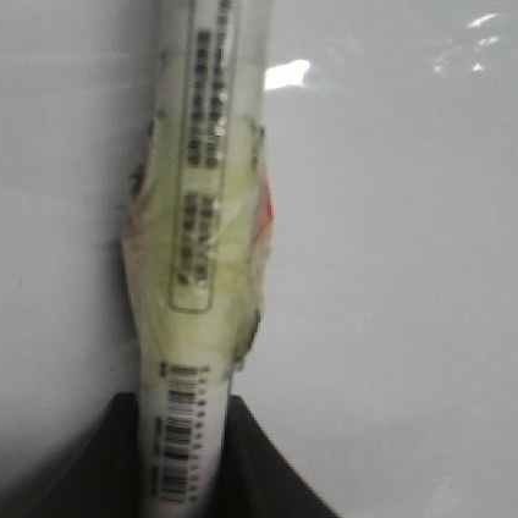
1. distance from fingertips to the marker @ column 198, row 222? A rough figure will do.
Right now, the marker @ column 198, row 222 is 5cm from the gripper tips.
